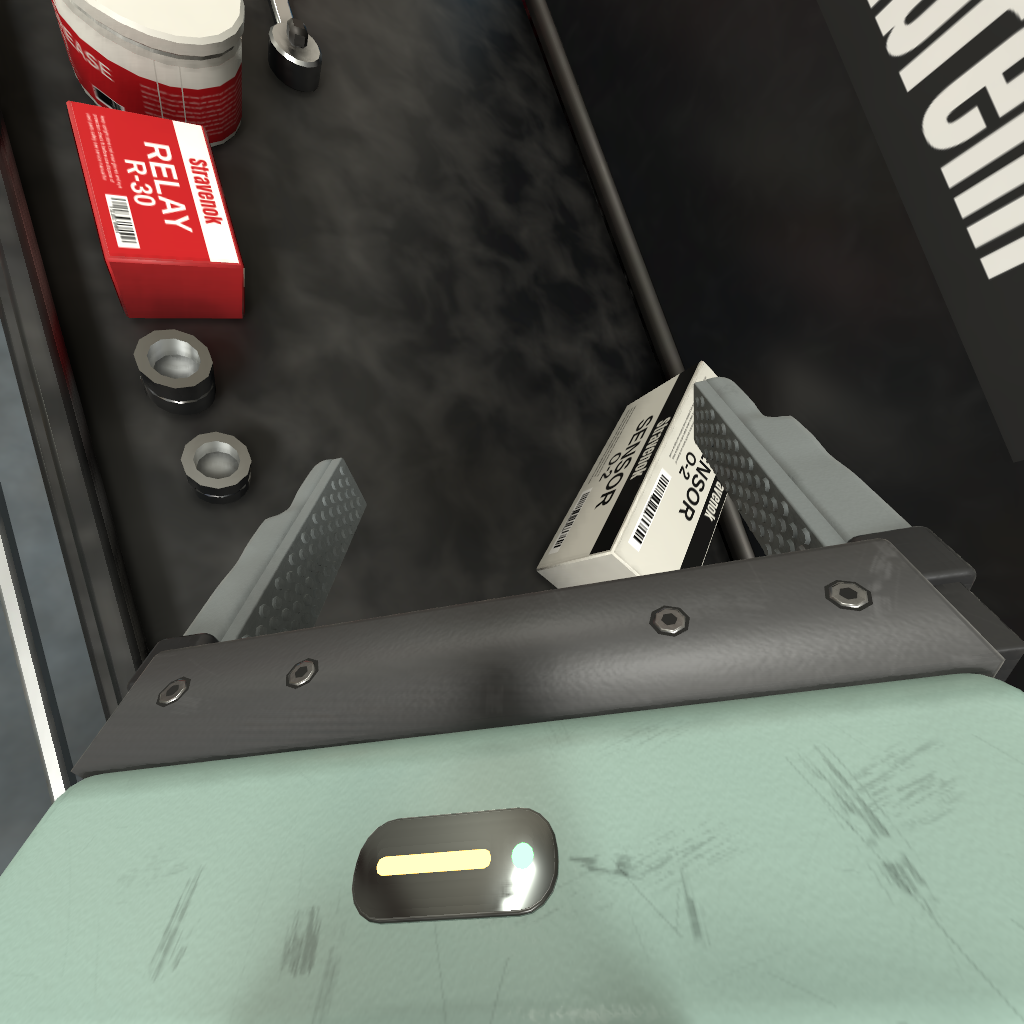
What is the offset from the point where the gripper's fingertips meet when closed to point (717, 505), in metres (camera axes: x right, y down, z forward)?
(0.151, 0.016, 0.195)

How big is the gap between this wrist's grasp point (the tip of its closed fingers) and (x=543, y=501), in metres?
0.233

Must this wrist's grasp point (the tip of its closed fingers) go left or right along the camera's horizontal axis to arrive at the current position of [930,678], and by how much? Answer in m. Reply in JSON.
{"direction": "right", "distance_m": 0.041}

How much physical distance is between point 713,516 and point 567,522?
10.8 cm

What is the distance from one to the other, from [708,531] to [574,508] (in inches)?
4.06

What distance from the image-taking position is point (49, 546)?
442mm

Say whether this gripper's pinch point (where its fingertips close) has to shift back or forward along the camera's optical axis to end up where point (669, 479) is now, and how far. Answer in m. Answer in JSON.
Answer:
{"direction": "forward", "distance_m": 0.176}

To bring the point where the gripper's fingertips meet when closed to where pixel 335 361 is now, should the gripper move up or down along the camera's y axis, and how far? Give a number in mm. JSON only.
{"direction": "up", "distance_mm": 84}

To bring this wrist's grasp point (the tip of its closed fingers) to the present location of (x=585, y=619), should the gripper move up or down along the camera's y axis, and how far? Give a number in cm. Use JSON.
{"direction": "down", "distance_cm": 3.5}

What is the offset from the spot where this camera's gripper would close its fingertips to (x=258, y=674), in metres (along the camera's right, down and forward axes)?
(-0.038, 0.044, -0.084)

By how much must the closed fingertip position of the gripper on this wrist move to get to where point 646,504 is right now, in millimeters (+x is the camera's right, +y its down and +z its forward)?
(88, 16, 160)

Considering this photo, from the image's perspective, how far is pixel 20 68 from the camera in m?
0.273

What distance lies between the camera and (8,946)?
0.150 feet

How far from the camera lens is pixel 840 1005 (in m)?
0.031

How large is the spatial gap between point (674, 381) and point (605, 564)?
18.9cm

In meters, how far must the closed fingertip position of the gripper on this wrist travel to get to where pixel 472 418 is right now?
0.226

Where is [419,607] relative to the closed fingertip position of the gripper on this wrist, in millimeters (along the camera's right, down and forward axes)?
(-63, 84, 162)

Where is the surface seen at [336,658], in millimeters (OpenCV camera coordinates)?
(-25, 21, 67)

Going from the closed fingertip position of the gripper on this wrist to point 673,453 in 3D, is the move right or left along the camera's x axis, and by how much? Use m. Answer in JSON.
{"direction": "right", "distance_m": 0.115}

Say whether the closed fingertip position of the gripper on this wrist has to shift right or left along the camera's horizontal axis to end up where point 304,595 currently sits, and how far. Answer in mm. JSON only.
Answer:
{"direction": "left", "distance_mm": 54}
